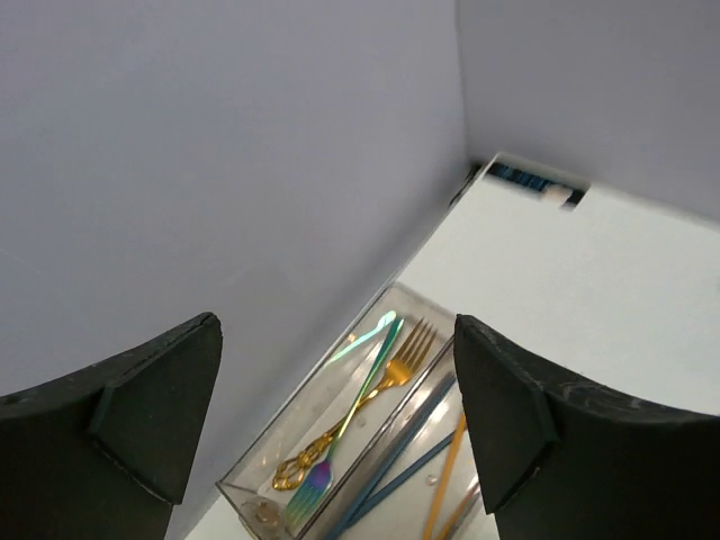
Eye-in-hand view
### Is the gold fork right of the gripper or left of it?
right

### How far does the camera sit from the gold fork? Report lengths in millimetres. Digits only.
418

